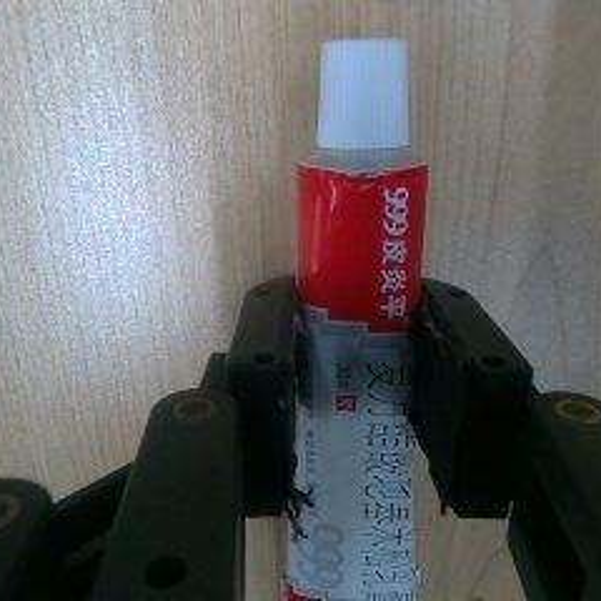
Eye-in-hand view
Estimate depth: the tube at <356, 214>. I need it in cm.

Approximately 7.3cm

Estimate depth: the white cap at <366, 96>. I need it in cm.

Approximately 6.9cm

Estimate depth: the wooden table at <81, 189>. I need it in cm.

Approximately 10.0cm

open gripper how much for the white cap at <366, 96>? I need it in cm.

Approximately 1.1cm

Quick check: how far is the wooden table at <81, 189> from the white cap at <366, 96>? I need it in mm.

Approximately 59mm

